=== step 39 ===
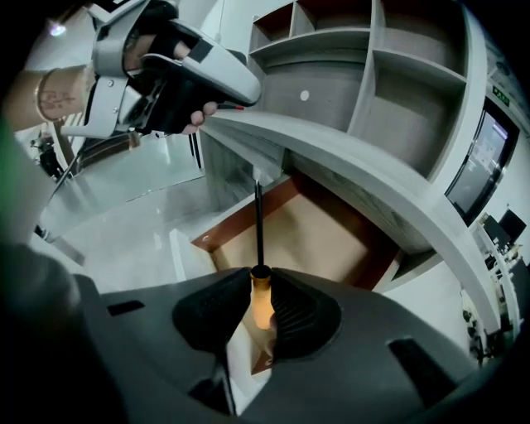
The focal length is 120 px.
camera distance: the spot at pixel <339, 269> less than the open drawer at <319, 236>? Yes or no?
Yes

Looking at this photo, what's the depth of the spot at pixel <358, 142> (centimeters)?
18.7 centimeters

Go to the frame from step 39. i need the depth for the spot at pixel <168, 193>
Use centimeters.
74.5 centimeters

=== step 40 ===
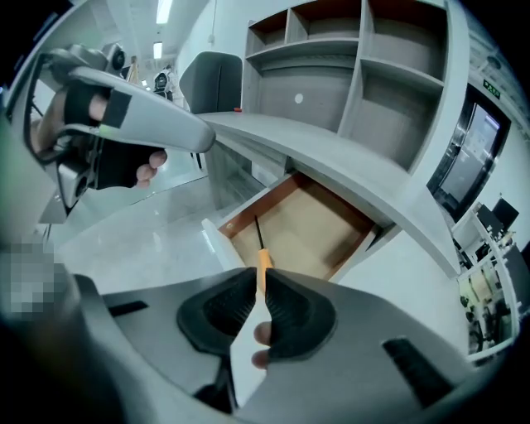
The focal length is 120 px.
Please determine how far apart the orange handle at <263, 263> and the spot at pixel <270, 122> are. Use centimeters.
39.8 centimeters

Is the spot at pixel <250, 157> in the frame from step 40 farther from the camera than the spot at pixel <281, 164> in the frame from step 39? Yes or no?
Yes

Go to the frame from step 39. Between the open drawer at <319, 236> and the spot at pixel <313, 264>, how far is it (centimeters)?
4.6 centimeters

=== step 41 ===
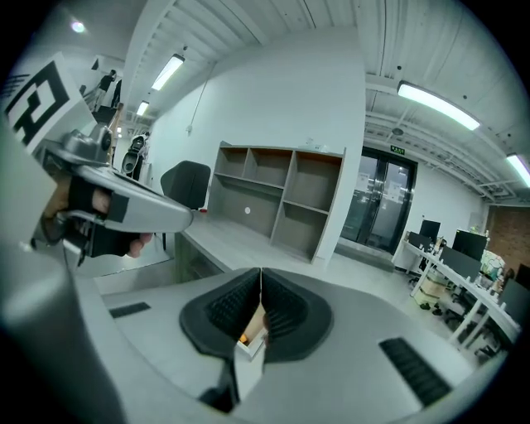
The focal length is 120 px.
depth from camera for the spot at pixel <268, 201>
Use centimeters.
84.4 centimeters

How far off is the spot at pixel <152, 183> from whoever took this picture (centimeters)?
242.5 centimeters

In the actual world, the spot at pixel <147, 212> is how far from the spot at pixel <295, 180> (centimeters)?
74.5 centimeters

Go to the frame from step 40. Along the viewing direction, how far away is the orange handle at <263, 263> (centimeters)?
19.5 centimeters

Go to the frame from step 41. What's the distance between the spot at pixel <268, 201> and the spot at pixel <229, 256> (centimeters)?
46.2 centimeters

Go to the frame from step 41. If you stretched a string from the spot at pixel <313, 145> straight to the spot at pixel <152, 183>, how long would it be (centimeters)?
348.9 centimeters

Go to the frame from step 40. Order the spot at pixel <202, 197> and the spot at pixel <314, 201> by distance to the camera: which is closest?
The spot at pixel <314, 201>

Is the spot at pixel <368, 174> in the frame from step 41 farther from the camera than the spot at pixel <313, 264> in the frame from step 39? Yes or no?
Yes

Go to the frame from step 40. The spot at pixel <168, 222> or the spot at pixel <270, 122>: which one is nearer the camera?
The spot at pixel <270, 122>

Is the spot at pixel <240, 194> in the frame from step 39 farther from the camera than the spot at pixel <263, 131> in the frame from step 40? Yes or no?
Yes

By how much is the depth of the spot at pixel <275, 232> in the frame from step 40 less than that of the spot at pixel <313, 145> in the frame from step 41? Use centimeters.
32.7 centimeters

